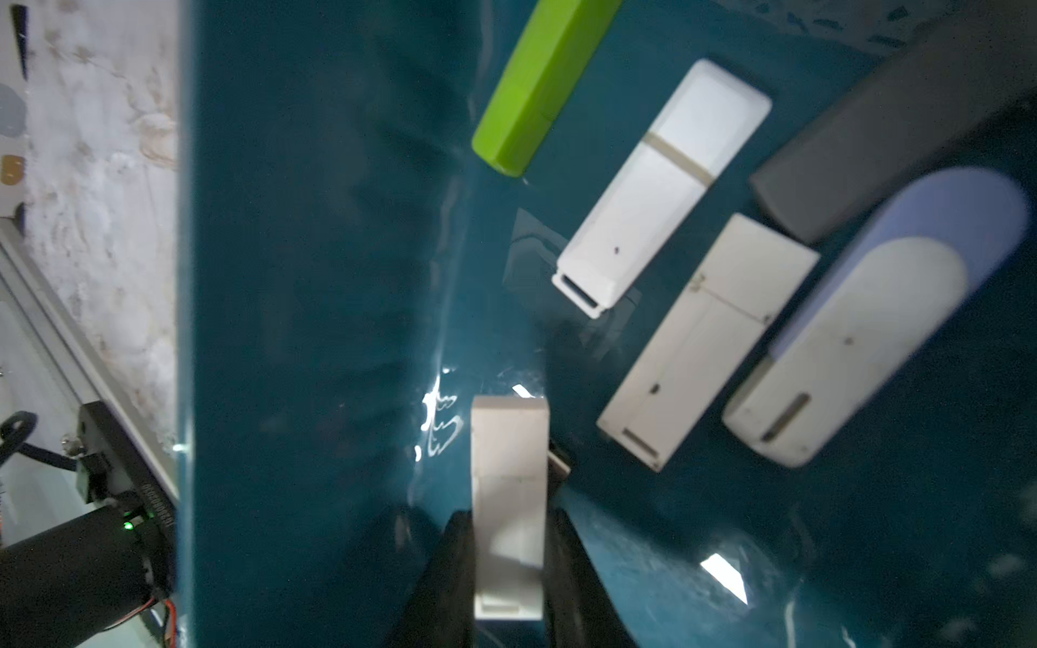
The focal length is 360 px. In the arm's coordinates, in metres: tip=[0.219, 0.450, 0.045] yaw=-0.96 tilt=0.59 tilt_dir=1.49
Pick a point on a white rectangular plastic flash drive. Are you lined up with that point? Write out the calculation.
White rectangular plastic flash drive: pixel (714, 111)
Where the gripper would land: (513, 529)
Gap right in the picture: about 0.042 m
Gap up in the picture: about 0.093 m
Picture right, in the arm's axes = (cos(yaw), sin(yaw)) = (cos(-0.96), sin(-0.96)) = (0.574, -0.819)
Picture up, in the arm's axes = (-sin(yaw), cos(yaw)) = (0.819, 0.574)
Move = gap right * picture right + gap up * picture up = 0.042 * (0.574, -0.819) + 0.093 * (0.819, 0.574) = (0.100, 0.019) m
New position = tip + move = (0.219, 0.450) + (0.100, 0.019) = (0.319, 0.469) m
Distance to move = sqrt(0.100^2 + 0.019^2) = 0.102 m
Lined up (within 0.02 m)? 0.102 >= 0.02, so no
